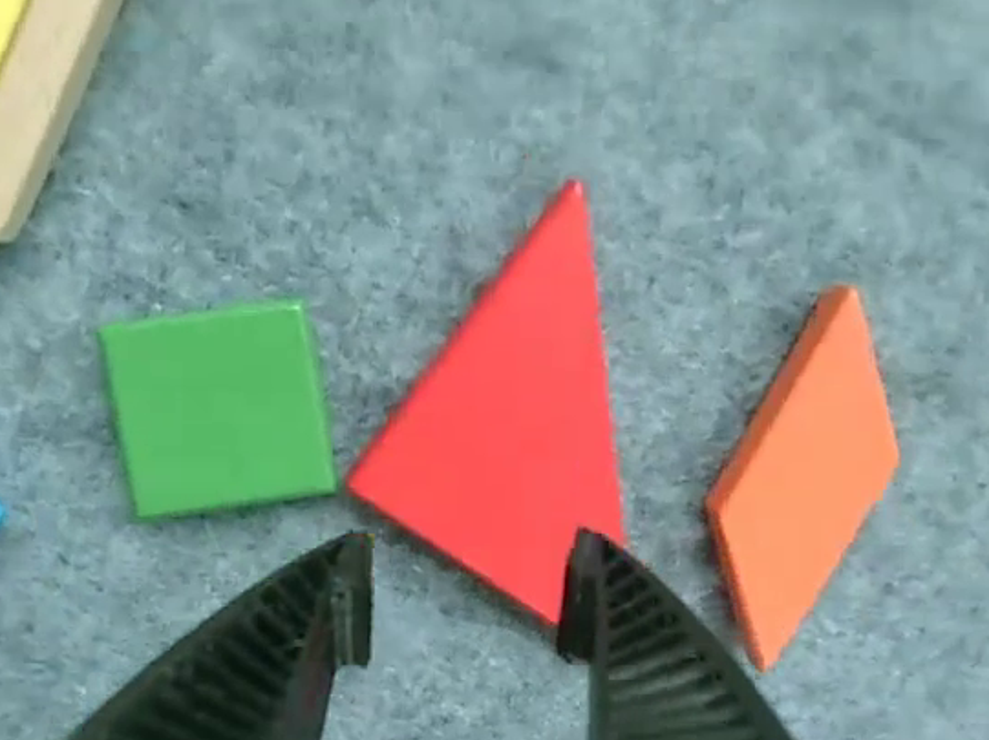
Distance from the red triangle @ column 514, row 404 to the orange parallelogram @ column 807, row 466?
Approx. 5.7 cm.
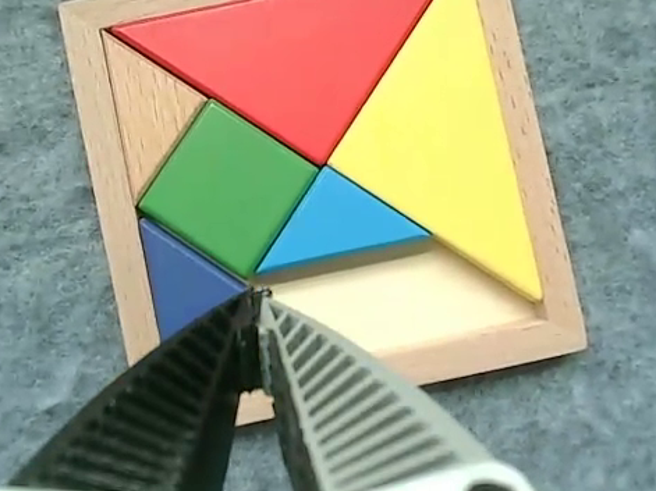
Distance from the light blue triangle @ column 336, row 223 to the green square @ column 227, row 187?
Approx. 3.1 cm.
